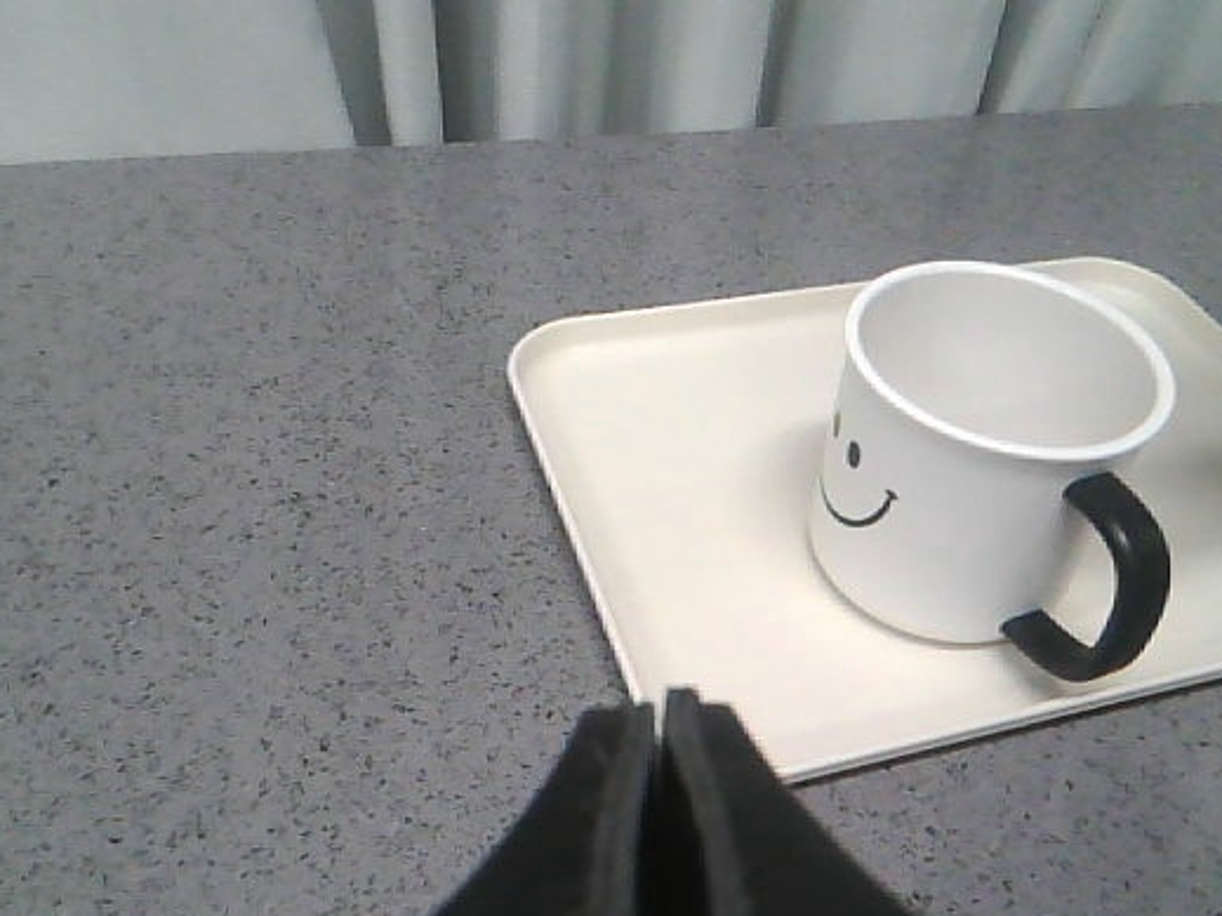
To reach the horizontal middle of the picture, the mug at pixel (1001, 389) must slide left.
The way the mug at pixel (1001, 389) must go, vertically in the frame, to land at the handle at pixel (1128, 528) is down.
